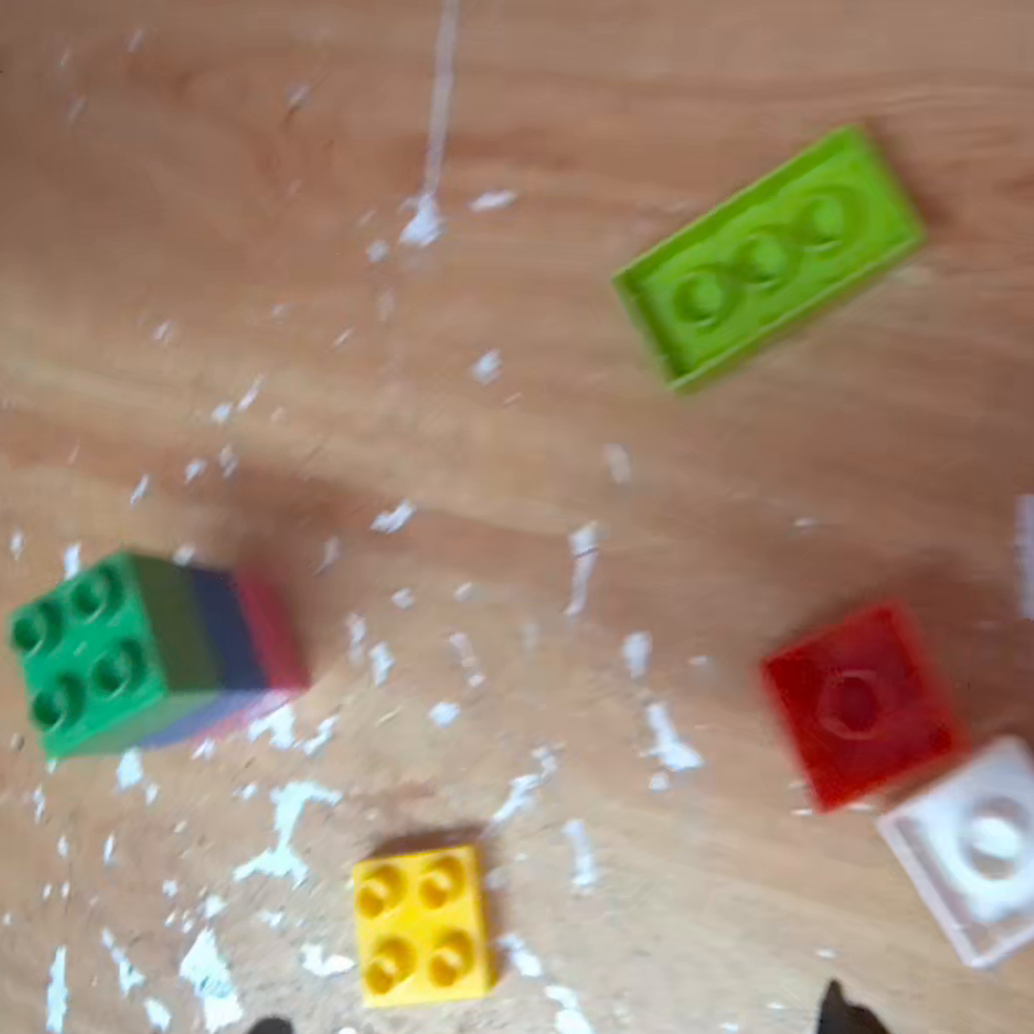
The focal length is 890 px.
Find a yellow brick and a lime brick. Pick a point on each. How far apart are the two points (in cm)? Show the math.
Yellow brick: pixel (425, 926), depth ≈ 21.2 cm
Lime brick: pixel (771, 248), depth ≈ 21.4 cm
Difference in the image plane ≈ 17.2 cm
Depth difference = 21.4 − 21.2 = 0.2 cm
Total distance = √(difference in the image plane² + depth difference²) = √(17.2² + 0.2²) = 17.2 cm
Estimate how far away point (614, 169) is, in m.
0.236
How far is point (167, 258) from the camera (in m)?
0.267
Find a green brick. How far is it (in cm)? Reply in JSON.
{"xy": [92, 654], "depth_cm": 18.8}
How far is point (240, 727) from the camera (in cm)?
23.9
